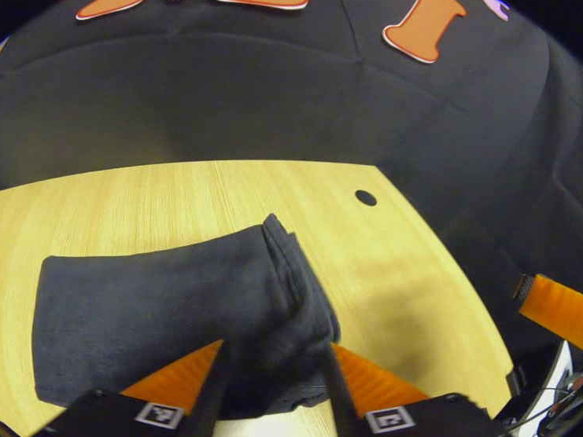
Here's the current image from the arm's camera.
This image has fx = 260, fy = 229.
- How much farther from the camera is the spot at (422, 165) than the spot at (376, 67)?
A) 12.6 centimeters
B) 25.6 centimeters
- B) 25.6 centimeters
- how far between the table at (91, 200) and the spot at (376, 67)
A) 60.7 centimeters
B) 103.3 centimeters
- A) 60.7 centimeters
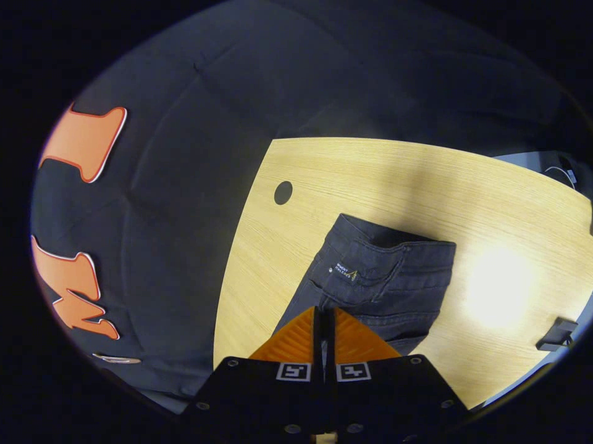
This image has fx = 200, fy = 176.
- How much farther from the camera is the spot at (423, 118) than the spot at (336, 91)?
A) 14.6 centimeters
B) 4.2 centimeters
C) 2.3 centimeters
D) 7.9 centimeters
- A) 14.6 centimeters
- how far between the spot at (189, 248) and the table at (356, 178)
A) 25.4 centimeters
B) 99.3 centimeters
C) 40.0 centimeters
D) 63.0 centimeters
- C) 40.0 centimeters
